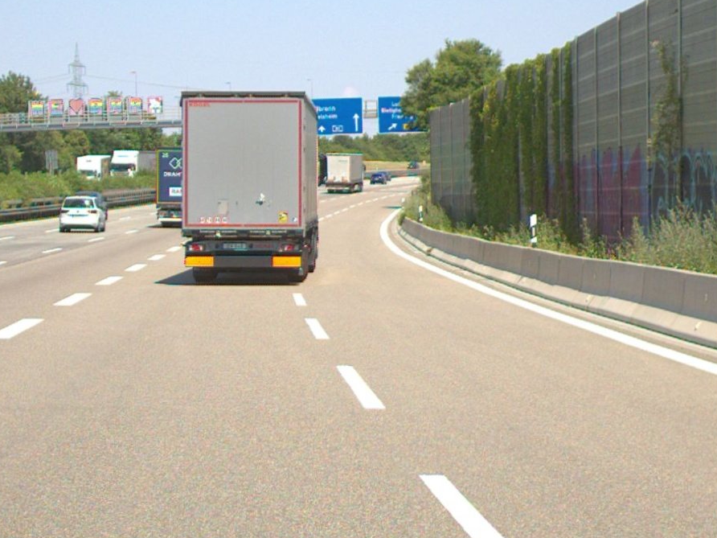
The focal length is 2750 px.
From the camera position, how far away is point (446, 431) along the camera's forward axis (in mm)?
19622

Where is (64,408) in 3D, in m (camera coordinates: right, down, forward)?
(-2.29, 1.08, 21.48)

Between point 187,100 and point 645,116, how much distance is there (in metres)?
9.32

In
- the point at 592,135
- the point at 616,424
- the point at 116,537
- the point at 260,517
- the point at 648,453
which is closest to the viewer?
the point at 116,537

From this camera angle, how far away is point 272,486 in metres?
15.6

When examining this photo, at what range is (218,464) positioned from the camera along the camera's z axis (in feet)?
55.6

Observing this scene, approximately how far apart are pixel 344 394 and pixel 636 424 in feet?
12.6

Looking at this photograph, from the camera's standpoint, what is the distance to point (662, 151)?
53.6 meters

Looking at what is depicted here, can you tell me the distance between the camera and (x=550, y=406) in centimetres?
2210

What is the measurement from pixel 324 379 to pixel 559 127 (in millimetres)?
49648

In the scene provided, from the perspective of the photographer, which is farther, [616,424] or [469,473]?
[616,424]

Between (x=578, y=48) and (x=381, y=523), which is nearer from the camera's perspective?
(x=381, y=523)

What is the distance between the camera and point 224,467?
55.1 ft

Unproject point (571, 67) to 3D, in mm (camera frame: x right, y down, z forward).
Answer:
(5556, -5220, 72005)

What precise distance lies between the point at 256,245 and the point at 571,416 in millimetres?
34914

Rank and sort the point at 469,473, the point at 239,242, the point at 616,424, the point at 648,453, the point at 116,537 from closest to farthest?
the point at 116,537 → the point at 469,473 → the point at 648,453 → the point at 616,424 → the point at 239,242

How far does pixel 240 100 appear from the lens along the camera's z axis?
5574 cm

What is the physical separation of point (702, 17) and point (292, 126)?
10.5 m

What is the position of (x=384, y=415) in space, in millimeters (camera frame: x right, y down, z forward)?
(202, 1109, 20985)

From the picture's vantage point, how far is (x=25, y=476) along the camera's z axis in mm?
16027

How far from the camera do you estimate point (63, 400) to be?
2255 cm

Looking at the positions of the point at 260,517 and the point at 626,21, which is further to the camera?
the point at 626,21

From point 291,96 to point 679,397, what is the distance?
32.9m
